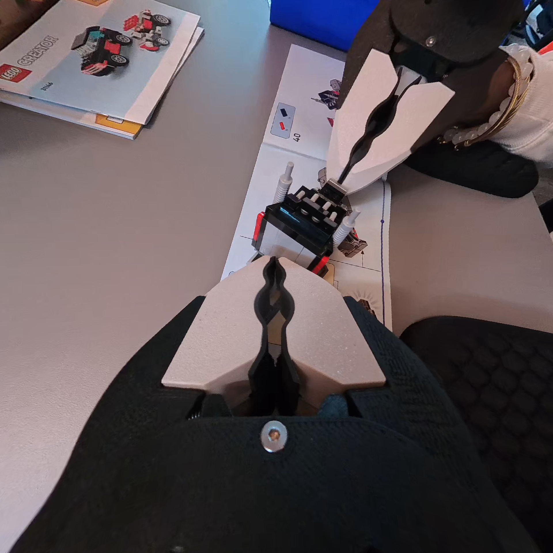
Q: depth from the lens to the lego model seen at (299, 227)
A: 4.8 inches.
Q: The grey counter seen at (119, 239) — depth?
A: 6.1 inches.
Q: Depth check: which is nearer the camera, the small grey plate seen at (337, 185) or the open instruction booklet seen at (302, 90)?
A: The small grey plate.
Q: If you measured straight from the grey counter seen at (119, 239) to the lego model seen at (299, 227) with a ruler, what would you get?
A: 4.8 inches.
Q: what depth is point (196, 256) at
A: 6.3 inches.
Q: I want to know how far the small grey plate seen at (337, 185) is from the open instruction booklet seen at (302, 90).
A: 6.8 inches.
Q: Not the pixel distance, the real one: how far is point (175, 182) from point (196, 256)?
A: 2.6 inches.
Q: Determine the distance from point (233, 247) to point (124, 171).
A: 4.0 inches.
